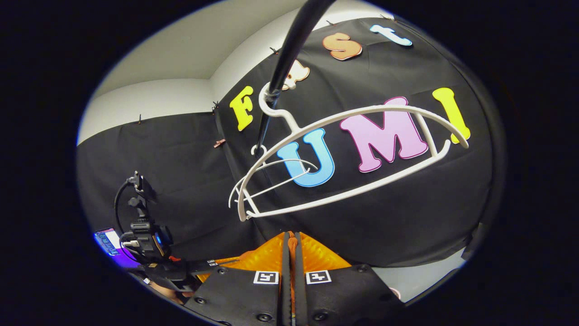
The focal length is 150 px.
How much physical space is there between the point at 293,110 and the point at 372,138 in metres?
0.459

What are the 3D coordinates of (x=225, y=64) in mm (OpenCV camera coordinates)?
(-882, -1557, 1341)

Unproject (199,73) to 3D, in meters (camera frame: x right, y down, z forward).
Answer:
(-1.403, -1.623, 1.423)

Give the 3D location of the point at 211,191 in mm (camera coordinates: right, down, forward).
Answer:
(-640, 230, 1025)

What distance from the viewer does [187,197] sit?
870mm

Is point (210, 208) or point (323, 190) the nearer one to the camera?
point (323, 190)

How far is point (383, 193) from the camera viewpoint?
598 millimetres

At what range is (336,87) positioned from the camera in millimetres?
606

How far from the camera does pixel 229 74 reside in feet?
4.318

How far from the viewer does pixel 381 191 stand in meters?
0.604

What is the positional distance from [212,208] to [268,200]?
0.470m

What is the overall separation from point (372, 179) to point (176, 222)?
1.288 metres

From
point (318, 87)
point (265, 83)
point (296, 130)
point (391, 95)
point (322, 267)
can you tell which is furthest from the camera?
point (265, 83)

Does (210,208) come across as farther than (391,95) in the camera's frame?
Yes

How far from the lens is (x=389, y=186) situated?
57.6cm

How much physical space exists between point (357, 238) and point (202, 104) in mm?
2260

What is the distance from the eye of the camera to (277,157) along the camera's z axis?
915 millimetres

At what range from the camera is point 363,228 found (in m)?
0.684

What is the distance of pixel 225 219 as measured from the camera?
3.373 feet

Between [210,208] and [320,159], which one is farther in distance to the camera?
[210,208]

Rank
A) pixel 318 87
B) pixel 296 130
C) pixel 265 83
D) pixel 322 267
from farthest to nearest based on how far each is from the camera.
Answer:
pixel 265 83 > pixel 318 87 > pixel 296 130 > pixel 322 267

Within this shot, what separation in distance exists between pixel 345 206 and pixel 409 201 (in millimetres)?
361

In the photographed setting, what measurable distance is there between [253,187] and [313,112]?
2.389ft
